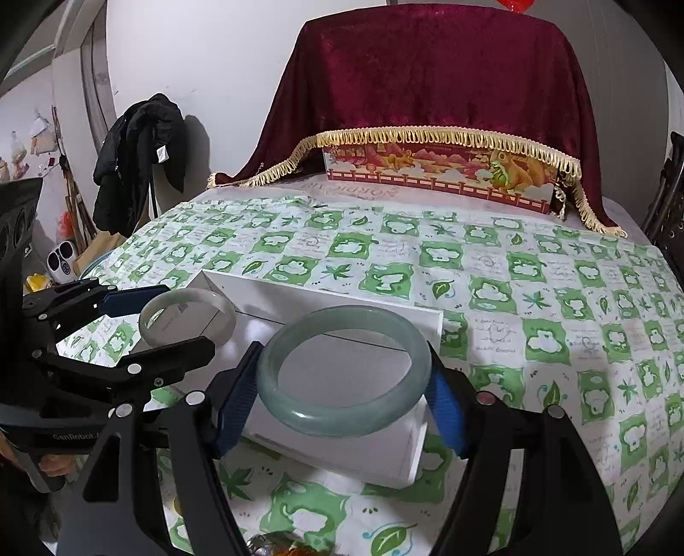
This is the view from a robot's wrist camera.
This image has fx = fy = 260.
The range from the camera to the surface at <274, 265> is 0.264 meters.
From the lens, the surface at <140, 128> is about 0.606 meters away.
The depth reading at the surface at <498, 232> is 0.265 meters.
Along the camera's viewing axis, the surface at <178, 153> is 0.787 meters out.
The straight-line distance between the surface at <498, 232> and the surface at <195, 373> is 0.337 meters.
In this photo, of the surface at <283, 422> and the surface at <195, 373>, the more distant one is the surface at <195, 373>.
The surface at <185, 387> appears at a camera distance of 0.162 meters.
